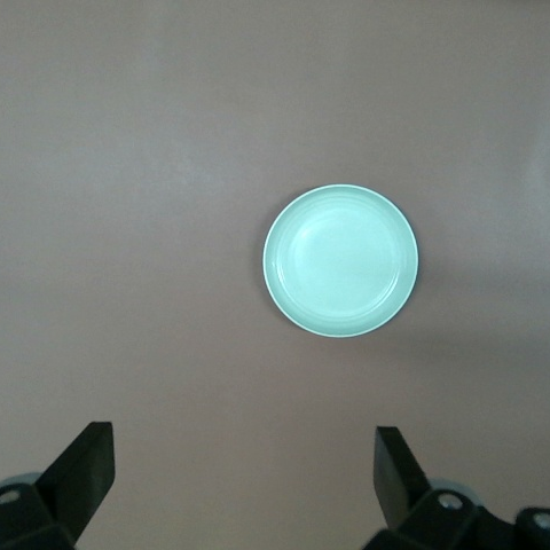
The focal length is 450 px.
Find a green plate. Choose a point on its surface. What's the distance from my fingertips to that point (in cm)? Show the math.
Where the fingertips would meet: pixel (245, 447), depth ≈ 16.4 cm
Green plate: pixel (342, 260), depth ≈ 59.9 cm
Forward = object depth − fingertip depth = 59.9 − 16.4 = 43.5 cm
Right of the fingertips ≈ 10.3 cm
Down from the fingertips ≈ -8.8 cm
Straight-line distance = √(forward² + right² + down²) = √(43.5² + 10.3² + (-8.8)²) = 45.6 cm
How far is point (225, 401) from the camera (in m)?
0.641
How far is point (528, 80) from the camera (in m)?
0.559
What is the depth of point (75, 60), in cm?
59.4
